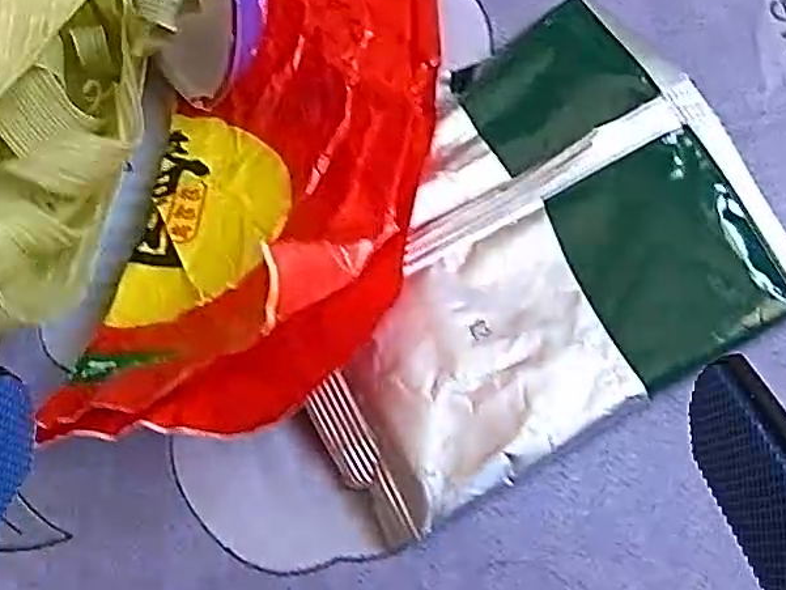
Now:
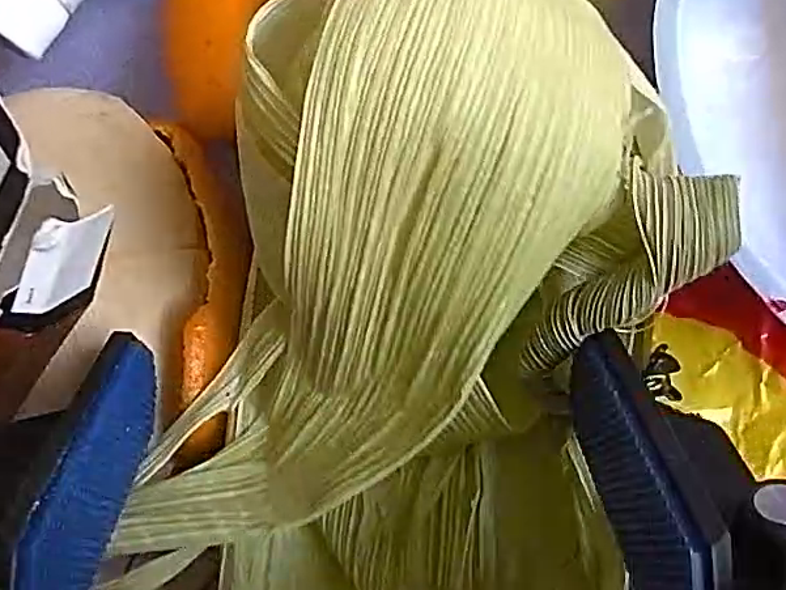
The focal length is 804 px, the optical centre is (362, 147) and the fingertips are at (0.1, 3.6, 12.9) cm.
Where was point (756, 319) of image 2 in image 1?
[231, 108]
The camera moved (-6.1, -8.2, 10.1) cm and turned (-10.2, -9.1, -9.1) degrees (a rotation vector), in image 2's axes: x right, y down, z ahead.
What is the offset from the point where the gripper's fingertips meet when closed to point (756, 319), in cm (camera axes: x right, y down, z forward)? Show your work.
Match in image 1: (231, 108)
Lens distortion: too large to triangulate
Depth ~ 12.1 cm
Right of the camera ~ 6.6 cm
Down from the camera ~ 2.9 cm
From the fingertips = (right, down, depth) - fingertips = (6.6, 2.9, 12.1) - (0.1, 3.6, 12.9) = (6.5, -0.7, -0.8) cm
Would closing now pinch that exact spot? no
